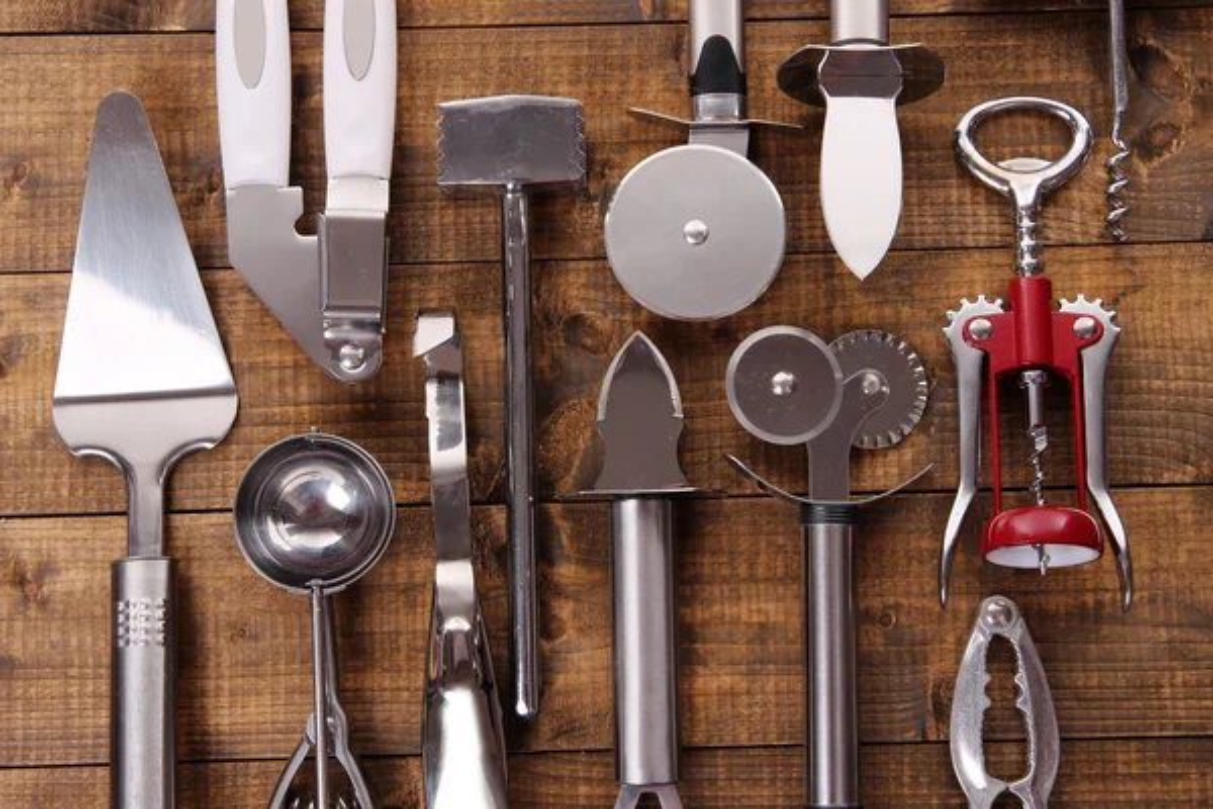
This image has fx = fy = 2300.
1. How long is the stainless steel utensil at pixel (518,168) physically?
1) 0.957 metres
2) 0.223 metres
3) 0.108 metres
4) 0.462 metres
2) 0.223 metres
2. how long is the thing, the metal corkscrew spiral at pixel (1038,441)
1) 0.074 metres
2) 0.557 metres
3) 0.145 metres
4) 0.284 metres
1) 0.074 metres
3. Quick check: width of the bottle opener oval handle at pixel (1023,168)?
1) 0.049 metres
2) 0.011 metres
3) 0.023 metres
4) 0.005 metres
1) 0.049 metres
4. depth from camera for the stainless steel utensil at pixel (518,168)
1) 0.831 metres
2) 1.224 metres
1) 0.831 metres
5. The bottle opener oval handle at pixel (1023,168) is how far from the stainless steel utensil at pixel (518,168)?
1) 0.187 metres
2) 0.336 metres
1) 0.187 metres
